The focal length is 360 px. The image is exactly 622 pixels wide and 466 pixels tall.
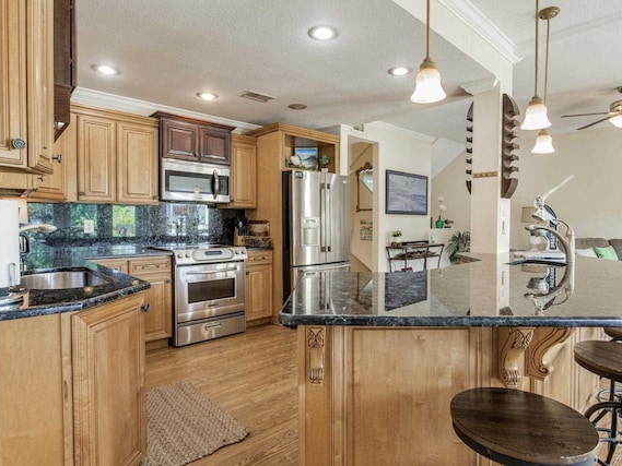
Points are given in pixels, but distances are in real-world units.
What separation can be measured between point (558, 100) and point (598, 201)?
2.22 m

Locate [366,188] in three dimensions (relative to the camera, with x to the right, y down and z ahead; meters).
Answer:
(0.98, -0.79, 6.25)

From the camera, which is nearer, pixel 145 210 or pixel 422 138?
pixel 145 210

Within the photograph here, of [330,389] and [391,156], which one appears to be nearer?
[330,389]

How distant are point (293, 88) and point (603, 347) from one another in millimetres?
2979

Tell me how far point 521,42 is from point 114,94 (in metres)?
3.67

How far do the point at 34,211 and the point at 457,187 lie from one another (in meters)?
6.53

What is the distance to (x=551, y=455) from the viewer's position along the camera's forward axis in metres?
0.82

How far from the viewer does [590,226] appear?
5.43 metres

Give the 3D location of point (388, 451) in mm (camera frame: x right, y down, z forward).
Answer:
(269, 756, 1229)

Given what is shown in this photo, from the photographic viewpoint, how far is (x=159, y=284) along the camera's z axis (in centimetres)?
339

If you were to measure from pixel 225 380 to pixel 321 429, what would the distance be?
1697 millimetres

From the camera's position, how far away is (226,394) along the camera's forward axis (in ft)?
8.21

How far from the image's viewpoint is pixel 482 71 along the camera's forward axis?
2775mm

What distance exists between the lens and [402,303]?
3.69ft

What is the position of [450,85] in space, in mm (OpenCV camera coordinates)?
(1252, -1319, 3150)

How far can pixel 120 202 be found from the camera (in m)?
3.53

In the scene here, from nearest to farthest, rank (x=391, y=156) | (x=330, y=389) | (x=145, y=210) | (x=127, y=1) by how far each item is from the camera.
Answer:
(x=330, y=389), (x=127, y=1), (x=145, y=210), (x=391, y=156)

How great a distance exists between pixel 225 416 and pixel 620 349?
2087 millimetres

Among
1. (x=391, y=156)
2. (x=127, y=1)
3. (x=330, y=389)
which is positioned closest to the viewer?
(x=330, y=389)

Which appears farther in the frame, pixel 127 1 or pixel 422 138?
pixel 422 138

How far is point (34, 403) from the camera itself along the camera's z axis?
1.27 meters

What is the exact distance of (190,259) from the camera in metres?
3.48
